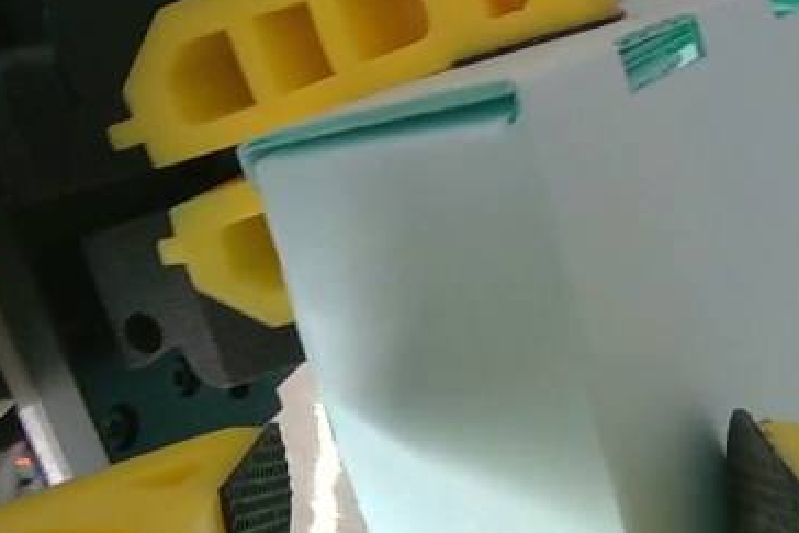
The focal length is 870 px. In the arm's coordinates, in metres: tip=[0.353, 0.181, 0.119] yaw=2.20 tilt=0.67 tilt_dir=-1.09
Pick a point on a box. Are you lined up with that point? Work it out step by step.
Box: pixel (593, 242)
Going straight down, the gripper lands at: (502, 470)
Offset right in the picture ≈ 0.009 m
Offset up in the picture ≈ 0.029 m
Picture right, in the arm's axes = (cos(yaw), sin(yaw)) = (cos(2.20), sin(2.20)) = (-0.589, 0.808)
Picture up, in the arm's axes = (-sin(yaw), cos(yaw)) = (-0.808, -0.589)
Move = offset right × picture right + offset up × picture up = 0.009 × (-0.589, 0.808) + 0.029 × (-0.808, -0.589) = (-0.029, -0.010) m
Goal = tip + move = (0.353, 0.181) + (-0.029, -0.010) = (0.324, 0.171) m
Distance to move = √((-0.029)² + (-0.010)²) = 0.031 m
Lined up (within 0.02 m)? 0.031 ≥ 0.02, so no
